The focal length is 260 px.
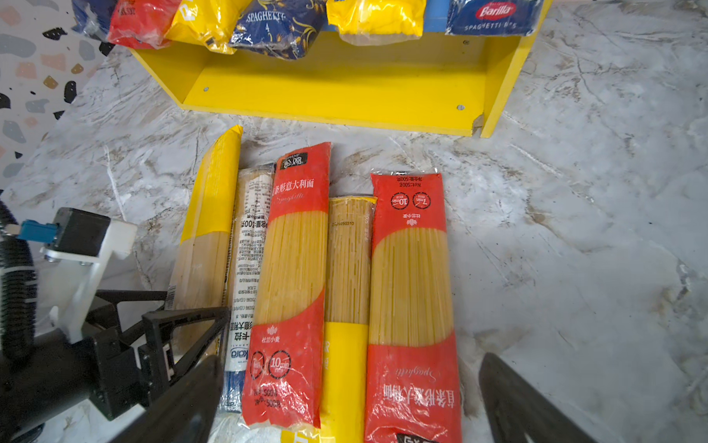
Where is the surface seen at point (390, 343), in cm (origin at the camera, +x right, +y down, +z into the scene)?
(3.4, 10.7, 24.7)

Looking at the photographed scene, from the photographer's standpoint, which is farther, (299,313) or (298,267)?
(298,267)

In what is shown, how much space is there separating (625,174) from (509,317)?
21.8 centimetres

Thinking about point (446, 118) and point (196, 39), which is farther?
point (446, 118)

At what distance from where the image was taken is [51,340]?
0.189m

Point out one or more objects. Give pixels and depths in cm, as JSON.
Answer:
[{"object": "red bags", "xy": [410, 270], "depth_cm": 26.9}]

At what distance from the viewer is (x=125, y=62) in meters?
0.546

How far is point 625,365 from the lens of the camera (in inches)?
9.46

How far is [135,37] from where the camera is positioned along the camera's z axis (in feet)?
0.874

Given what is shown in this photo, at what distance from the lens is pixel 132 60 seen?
21.48 inches

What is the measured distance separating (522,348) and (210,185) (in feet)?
1.283

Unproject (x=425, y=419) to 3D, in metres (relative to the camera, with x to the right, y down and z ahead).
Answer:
(0.059, 0.153, 0.218)

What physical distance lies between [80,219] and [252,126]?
274 mm

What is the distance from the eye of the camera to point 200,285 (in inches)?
11.20

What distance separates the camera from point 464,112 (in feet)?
1.179

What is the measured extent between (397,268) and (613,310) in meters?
0.212

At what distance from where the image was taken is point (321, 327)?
24.9cm

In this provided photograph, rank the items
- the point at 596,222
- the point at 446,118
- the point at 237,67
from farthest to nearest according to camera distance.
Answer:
the point at 237,67 → the point at 446,118 → the point at 596,222
